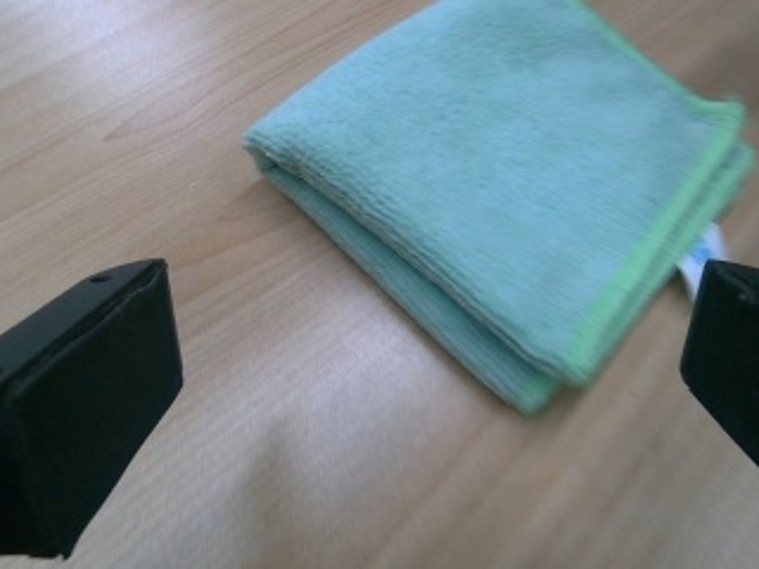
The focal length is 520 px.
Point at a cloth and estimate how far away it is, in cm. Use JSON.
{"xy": [513, 178], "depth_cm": 15.1}
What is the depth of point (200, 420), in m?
0.14
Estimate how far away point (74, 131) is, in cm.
18.2
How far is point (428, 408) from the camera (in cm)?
14.2
